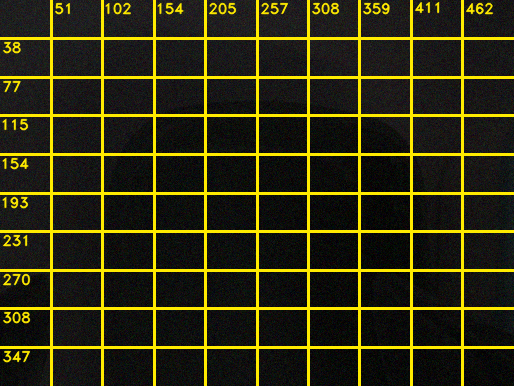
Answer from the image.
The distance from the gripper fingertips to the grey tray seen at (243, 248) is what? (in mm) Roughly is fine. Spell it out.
two hundred sixty-five millimetres
